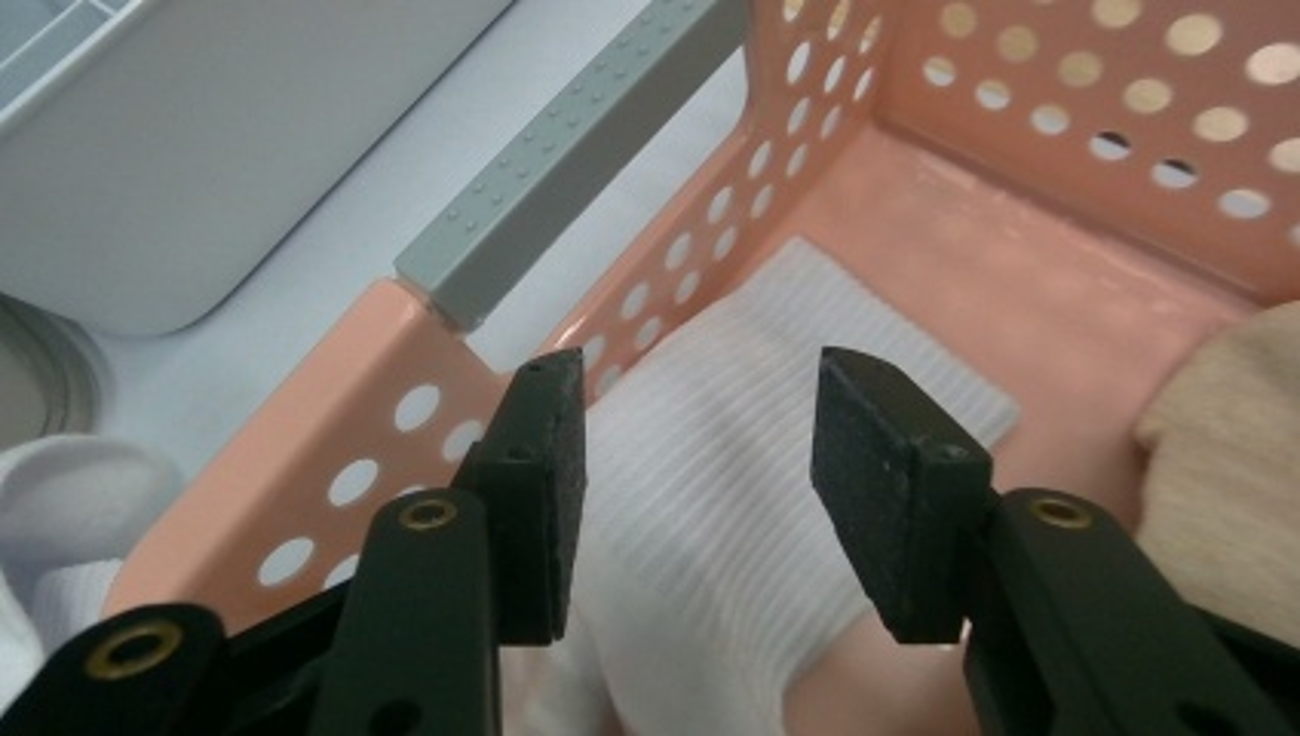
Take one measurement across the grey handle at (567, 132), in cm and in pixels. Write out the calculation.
Actual size ≈ 1.5 cm
Endpoints: (544, 108), (611, 176)
Apparent size = sqrt((611 - 544)^2 + (176 - 108)^2) = 95 px
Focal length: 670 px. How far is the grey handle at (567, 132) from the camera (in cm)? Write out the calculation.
Depth = focal length * actual size / apparent size = 670 * 1.5 / 95 = 10.6 cm
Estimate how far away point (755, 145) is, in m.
0.149
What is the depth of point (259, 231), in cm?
20.0
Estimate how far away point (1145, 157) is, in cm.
15.5
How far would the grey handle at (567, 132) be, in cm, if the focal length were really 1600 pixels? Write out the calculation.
Depth = focal length * actual size / apparent size = 1600 * 1.5 / 95 = 25.3 cm
